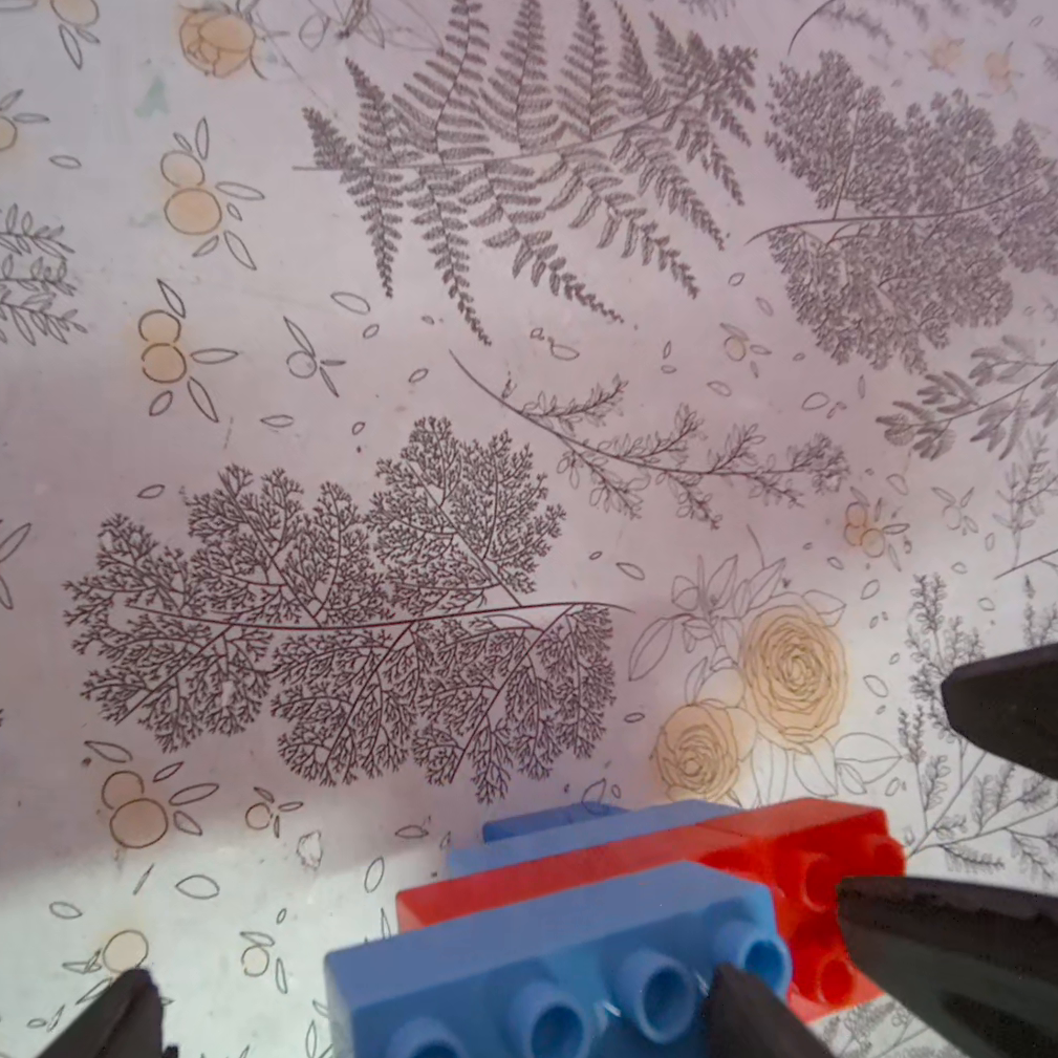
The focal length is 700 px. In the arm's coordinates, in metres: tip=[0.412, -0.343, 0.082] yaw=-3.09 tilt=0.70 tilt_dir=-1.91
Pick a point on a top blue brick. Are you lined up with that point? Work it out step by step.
Top blue brick: at (552, 1031)
Going straight down, the gripper lands at: (444, 995)
Gap right in the picture ≈ 0.008 m
Gap up in the picture ≈ 0.001 m
Picture right, in the arm's axes = (cos(yaw), sin(yaw)) = (cos(-3.09), sin(-3.09)) = (-0.999, -0.052)
Picture up, in the arm's axes = (-sin(yaw), cos(yaw)) = (0.052, -0.999)
Move = gap right × picture right + gap up × picture up = 0.008 × (-0.999, -0.052) + 0.001 × (0.052, -0.999) = (-0.008, -0.001) m
New position = tip + move = (0.412, -0.343) + (-0.008, -0.001) = (0.404, -0.344) m
Length of the move = √((-0.008)² + (-0.001)²) = 0.008 m
Lined up (within 0.02 m)? 0.008 < 0.02, so yes
